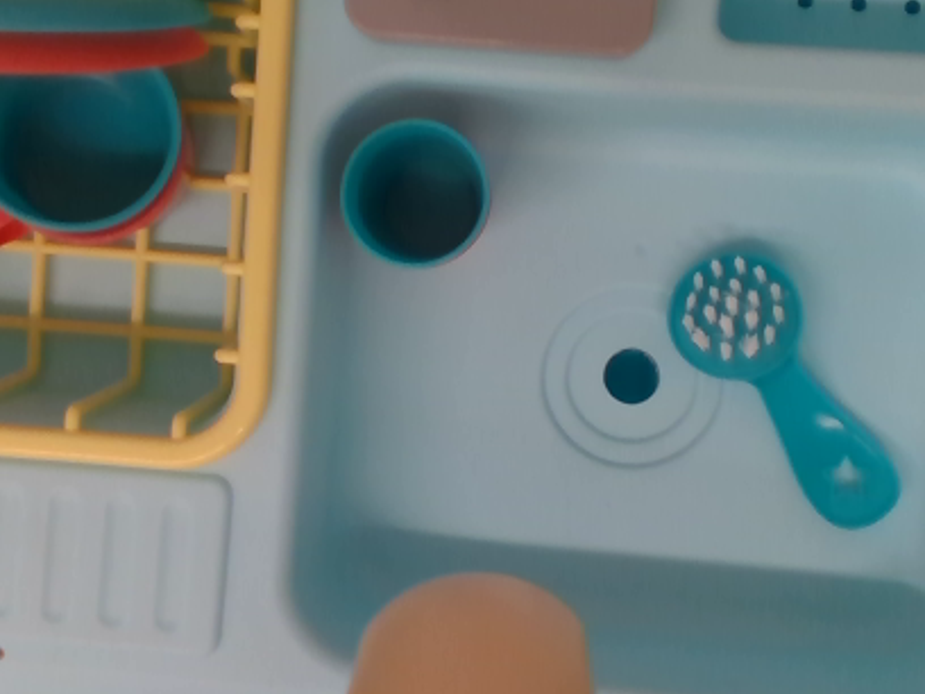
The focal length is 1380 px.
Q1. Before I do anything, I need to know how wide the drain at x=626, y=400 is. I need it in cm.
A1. 4.5 cm

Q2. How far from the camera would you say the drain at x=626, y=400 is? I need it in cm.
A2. 45.3 cm

